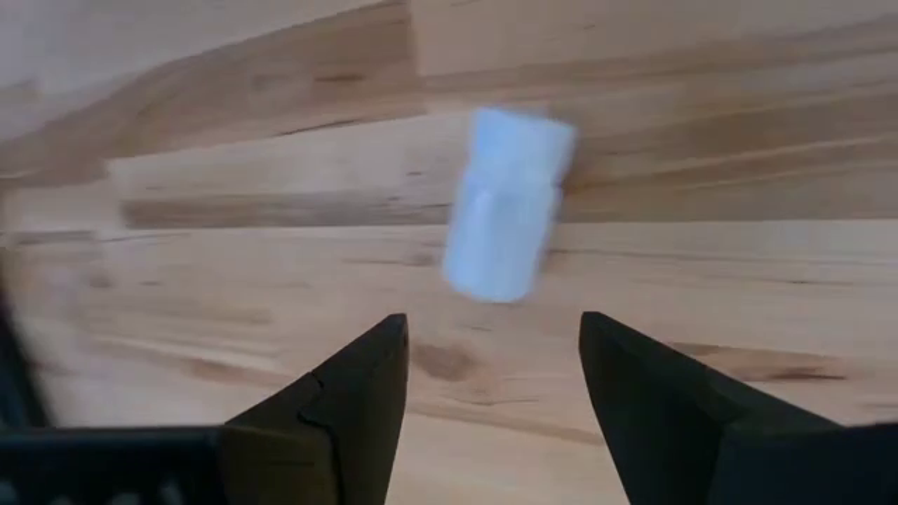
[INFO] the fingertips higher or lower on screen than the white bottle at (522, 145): lower
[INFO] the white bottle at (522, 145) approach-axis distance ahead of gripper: 5 cm
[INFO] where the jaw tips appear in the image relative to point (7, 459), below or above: above
